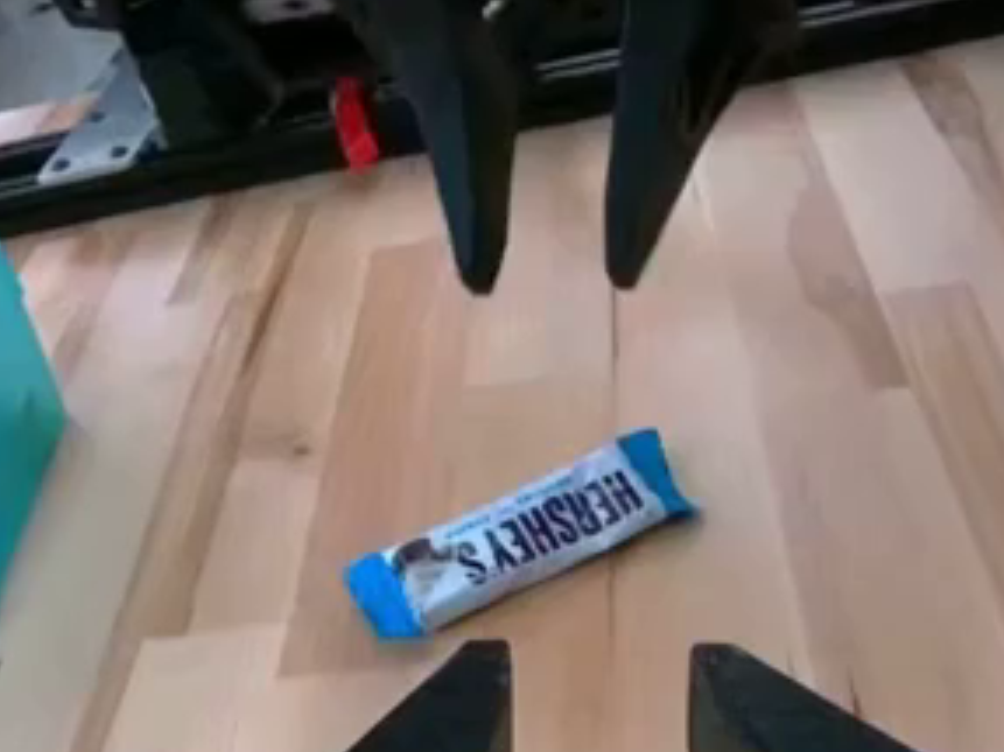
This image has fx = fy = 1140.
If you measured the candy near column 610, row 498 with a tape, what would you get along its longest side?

8.7 centimeters

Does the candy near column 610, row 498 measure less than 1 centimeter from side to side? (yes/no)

no

